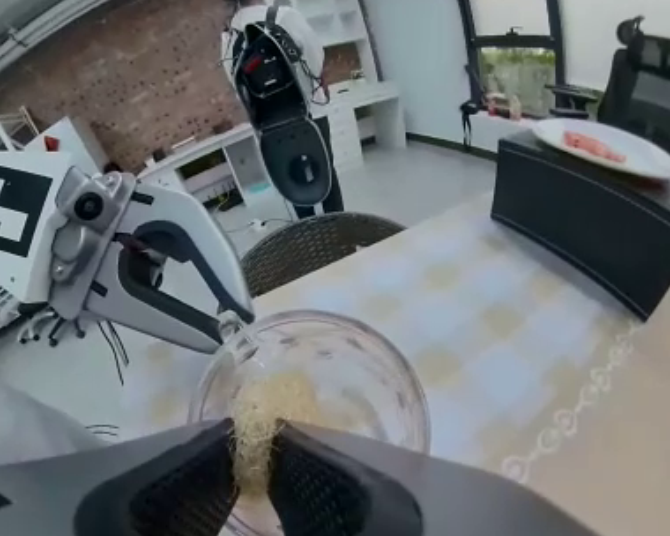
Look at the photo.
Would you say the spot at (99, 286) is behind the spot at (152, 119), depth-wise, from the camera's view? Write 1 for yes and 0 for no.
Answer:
0
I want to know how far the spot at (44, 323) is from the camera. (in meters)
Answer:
1.6 metres
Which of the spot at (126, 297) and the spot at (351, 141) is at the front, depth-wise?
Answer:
The spot at (126, 297)
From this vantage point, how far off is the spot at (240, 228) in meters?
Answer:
2.3 metres
